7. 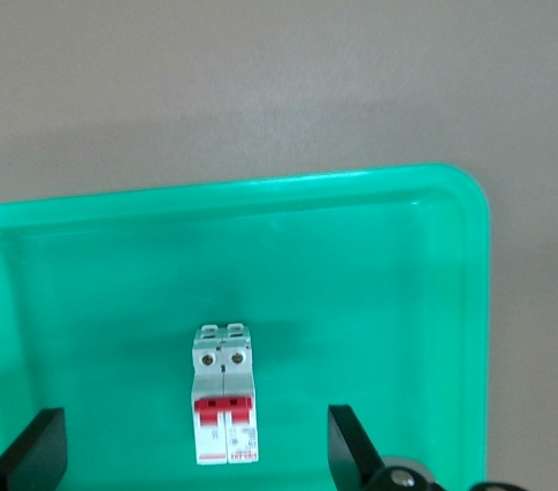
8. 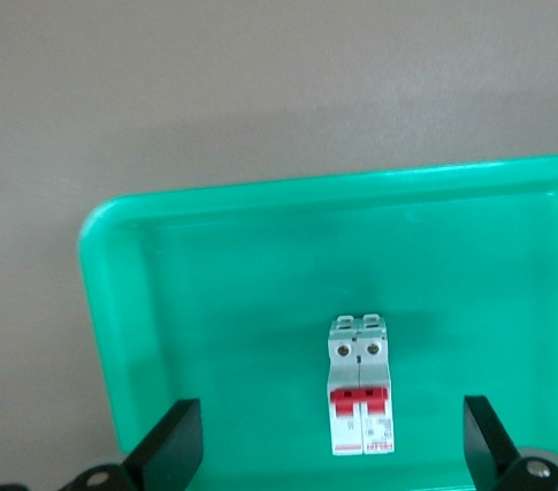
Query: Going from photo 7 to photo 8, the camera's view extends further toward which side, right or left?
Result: Left.
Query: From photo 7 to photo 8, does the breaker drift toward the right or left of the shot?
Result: Right.
